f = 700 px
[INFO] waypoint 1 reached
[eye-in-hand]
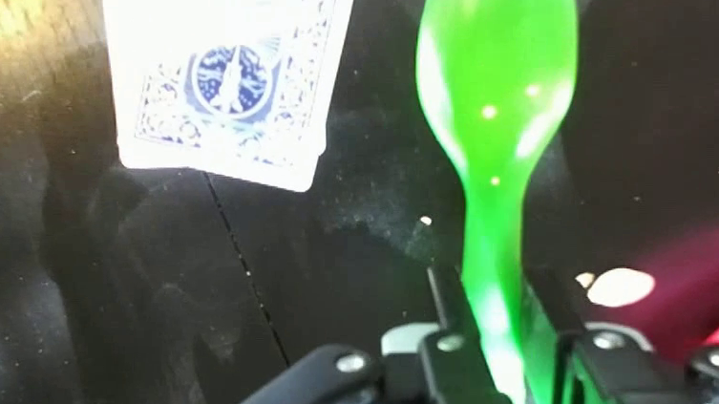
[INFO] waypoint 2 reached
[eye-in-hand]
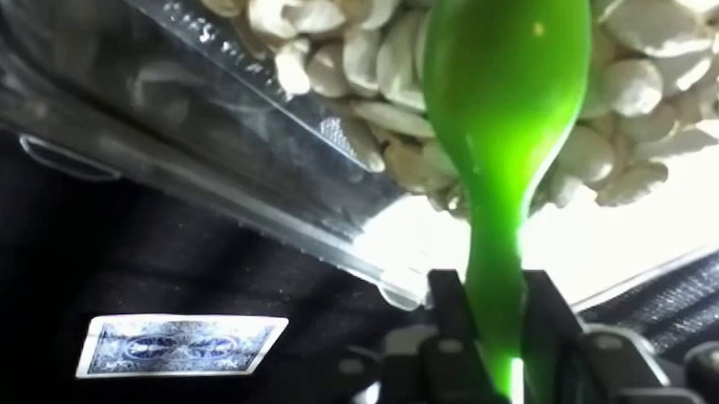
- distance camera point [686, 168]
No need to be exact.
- 18 centimetres
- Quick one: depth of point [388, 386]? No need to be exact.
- 12 centimetres
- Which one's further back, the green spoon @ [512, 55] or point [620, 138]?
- point [620, 138]
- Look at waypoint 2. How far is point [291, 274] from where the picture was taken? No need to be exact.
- 31 centimetres
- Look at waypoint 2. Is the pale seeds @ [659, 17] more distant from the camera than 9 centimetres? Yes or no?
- yes
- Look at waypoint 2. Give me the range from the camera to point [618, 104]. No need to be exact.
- 17 centimetres
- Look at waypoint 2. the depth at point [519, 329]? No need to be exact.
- 15 centimetres
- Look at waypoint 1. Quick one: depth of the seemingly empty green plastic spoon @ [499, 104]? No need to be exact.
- 16 centimetres
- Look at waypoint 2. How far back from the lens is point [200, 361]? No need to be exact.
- 36 centimetres
